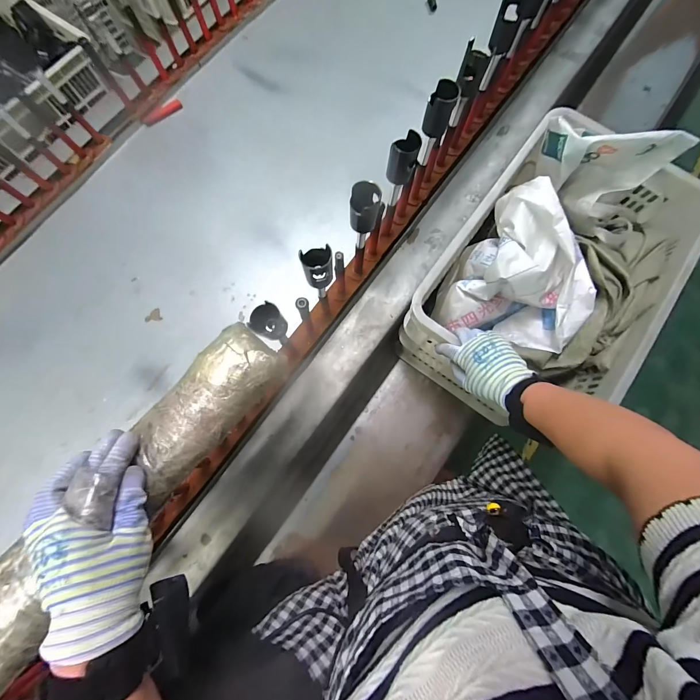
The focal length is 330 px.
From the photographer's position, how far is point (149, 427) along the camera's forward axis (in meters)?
0.32

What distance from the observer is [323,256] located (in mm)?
437

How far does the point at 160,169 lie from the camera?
0.74 m

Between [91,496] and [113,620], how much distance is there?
0.10m

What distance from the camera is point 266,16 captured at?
0.89 m

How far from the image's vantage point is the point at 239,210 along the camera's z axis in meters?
0.76

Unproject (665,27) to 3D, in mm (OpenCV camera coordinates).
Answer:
(1194, -1221, 1238)

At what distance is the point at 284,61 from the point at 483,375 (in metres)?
0.94

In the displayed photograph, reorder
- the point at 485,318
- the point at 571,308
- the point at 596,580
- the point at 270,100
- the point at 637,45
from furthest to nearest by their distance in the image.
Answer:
the point at 637,45 > the point at 270,100 > the point at 485,318 > the point at 571,308 > the point at 596,580

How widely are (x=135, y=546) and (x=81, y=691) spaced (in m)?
0.09

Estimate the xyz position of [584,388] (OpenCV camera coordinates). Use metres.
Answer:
(0.453, 0.074, 0.631)

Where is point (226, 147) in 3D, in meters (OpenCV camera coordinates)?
(-0.300, -0.493, 0.798)

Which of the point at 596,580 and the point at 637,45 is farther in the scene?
the point at 637,45

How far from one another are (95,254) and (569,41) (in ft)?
4.43

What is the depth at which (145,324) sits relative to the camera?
67.6 cm

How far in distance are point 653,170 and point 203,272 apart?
0.92m

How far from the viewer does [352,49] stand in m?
0.87

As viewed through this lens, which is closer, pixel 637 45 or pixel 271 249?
pixel 271 249

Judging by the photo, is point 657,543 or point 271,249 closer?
point 657,543

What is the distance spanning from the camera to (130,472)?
0.971 feet

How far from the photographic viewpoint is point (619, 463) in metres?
0.28

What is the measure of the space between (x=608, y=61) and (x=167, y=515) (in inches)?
79.07

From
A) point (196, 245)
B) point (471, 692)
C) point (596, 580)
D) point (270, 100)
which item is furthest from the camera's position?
point (270, 100)
